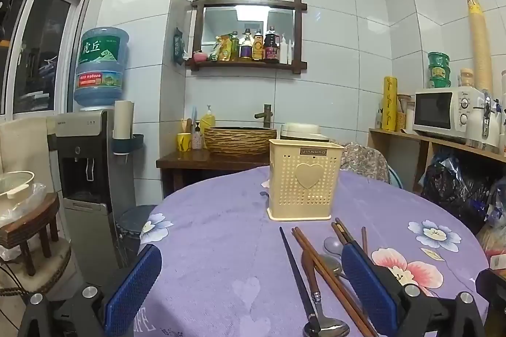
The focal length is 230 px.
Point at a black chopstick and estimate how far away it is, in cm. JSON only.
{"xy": [310, 313], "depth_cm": 21.2}
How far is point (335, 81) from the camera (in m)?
1.351
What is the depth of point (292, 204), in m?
0.441
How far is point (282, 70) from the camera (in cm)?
134.0
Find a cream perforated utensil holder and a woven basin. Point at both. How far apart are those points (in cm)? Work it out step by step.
Cream perforated utensil holder: pixel (302, 168), depth: about 41.6 cm
Woven basin: pixel (227, 140), depth: about 103.8 cm
Gap across the image: about 26.5 cm
Depth gap = 103.8 - 41.6 = 62.2 cm
Straight-line distance = sqrt(gap across the image^2 + depth gap^2) = sqrt(26.5^2 + 62.2^2) = 67.6 cm
